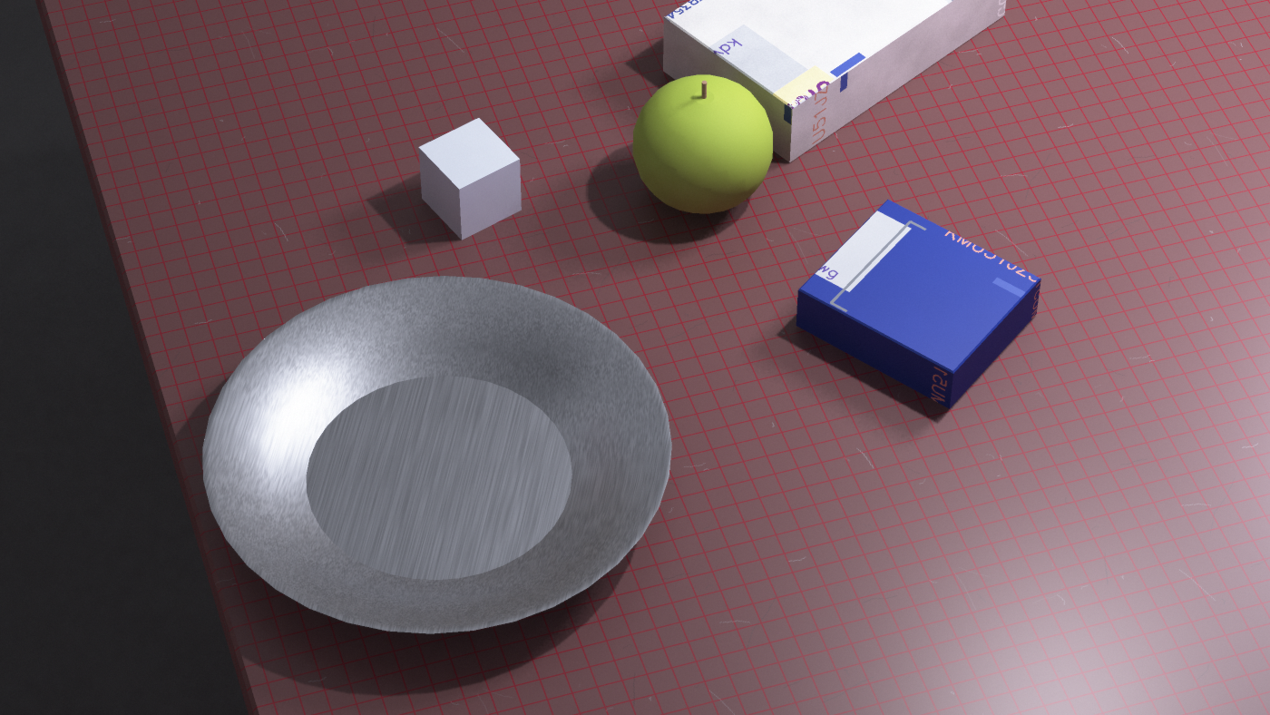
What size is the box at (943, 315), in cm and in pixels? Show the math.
Actual size ~ 9.6 cm
Endpoints: (832, 255), (1005, 349)
Size in the image = sqrt((1005 - 832)**2 + (349 - 255)**2) = 197 px
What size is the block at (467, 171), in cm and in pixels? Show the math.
Actual size ~ 5.0 cm
Endpoints: (448, 133), (493, 223)
Size in the image = sqrt((493 - 448)**2 + (223 - 133)**2) = 101 px
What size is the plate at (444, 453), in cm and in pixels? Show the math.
Actual size ~ 21.7 cm
Endpoints: (203, 471), (670, 438)
Size in the image = sqrt((670 - 203)**2 + (471 - 438)**2) = 468 px
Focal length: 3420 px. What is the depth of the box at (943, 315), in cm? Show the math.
Depth = focal length * actual size / size in the image = 3420 * 9.6 / 197 = 166.7 cm
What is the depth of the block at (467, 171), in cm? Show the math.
Depth = focal length * actual size / size in the image = 3420 * 5.0 / 101 = 169.3 cm
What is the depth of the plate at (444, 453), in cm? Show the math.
Depth = focal length * actual size / size in the image = 3420 * 21.7 / 468 = 158.6 cm
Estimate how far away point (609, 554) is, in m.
1.553
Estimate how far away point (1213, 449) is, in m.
1.626
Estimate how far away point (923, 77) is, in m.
1.797
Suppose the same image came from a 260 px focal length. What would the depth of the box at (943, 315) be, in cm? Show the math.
Depth = focal length * actual size / size in the image = 260 * 9.6 / 197 = 12.7 cm
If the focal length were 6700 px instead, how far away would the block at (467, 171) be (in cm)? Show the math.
Depth = focal length * actual size / size in the image = 6700 * 5.0 / 101 = 331.7 cm
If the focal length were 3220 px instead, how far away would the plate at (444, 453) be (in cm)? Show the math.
Depth = focal length * actual size / size in the image = 3220 * 21.7 / 468 = 149.3 cm
